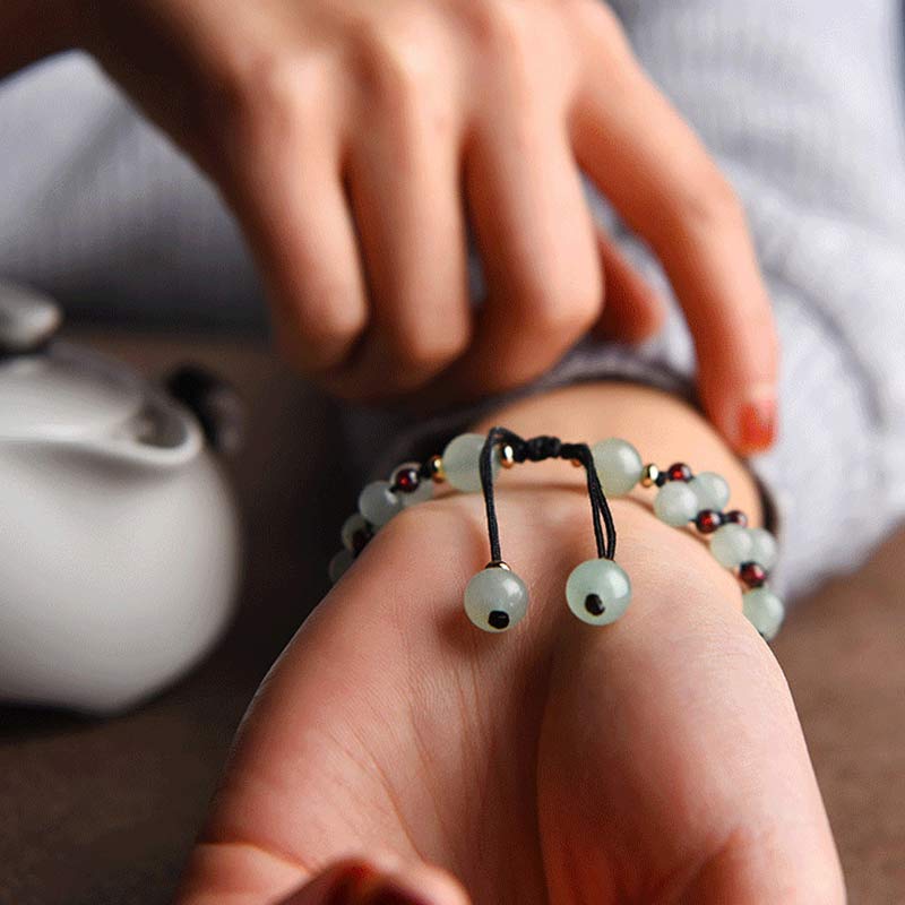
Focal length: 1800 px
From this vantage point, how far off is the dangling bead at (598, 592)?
about 23.4 cm
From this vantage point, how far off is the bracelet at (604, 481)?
about 27.1 cm
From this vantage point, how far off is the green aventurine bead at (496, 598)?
about 23.5 cm
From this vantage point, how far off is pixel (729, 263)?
about 31.9 cm
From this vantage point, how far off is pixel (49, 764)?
about 27.6 cm
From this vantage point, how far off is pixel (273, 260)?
about 29.6 cm
